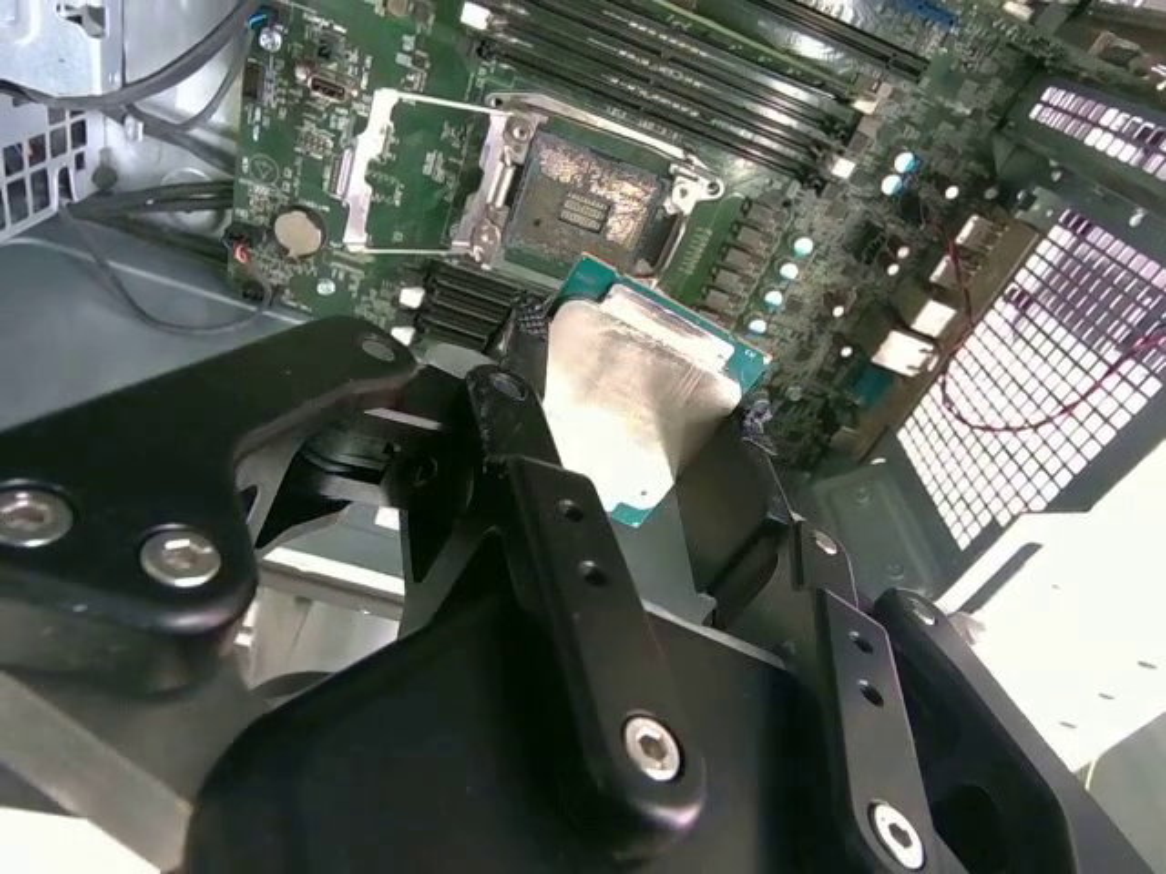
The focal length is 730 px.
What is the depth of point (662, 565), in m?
0.29
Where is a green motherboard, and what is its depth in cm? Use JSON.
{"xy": [767, 159], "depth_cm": 29.2}
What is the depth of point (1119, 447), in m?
0.21
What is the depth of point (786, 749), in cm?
7.8
